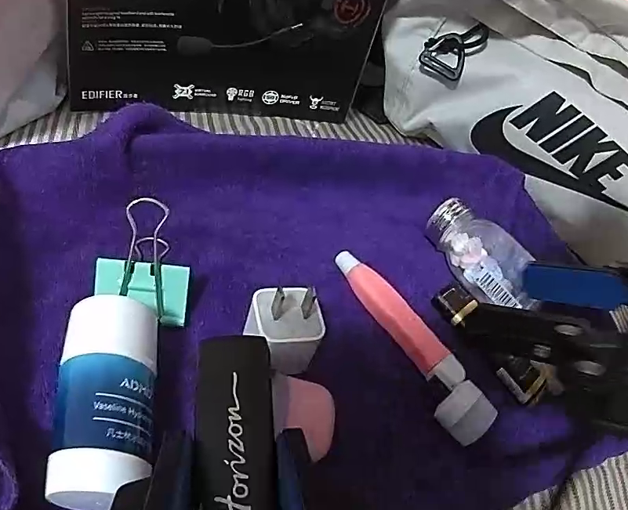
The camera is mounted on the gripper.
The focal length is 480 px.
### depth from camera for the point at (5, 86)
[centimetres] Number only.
23.9

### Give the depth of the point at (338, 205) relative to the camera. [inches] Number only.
11.4

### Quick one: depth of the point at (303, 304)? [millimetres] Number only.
195

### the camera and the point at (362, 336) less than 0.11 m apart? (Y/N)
N

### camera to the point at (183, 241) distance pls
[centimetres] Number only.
23.9

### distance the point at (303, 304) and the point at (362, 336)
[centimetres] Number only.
4.8

